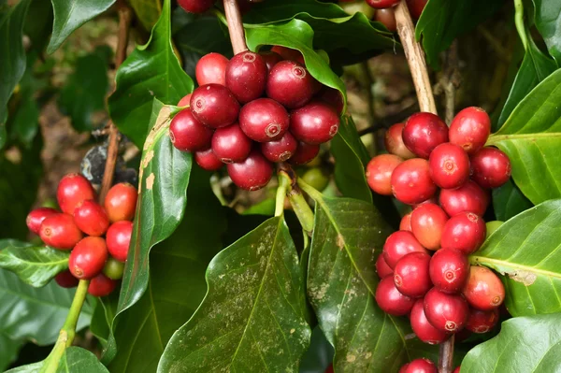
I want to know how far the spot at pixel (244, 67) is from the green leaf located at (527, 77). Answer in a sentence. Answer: Measured point to point, the spot at pixel (244, 67) and the green leaf located at (527, 77) are 10.2 centimeters apart.
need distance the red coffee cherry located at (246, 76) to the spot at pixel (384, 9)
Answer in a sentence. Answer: In the real scene, the red coffee cherry located at (246, 76) and the spot at pixel (384, 9) are separated by 6.9 centimeters, point to point.
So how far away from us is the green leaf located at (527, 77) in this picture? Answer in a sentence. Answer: Relative to the camera, the green leaf located at (527, 77) sits at a depth of 30.7 centimeters.
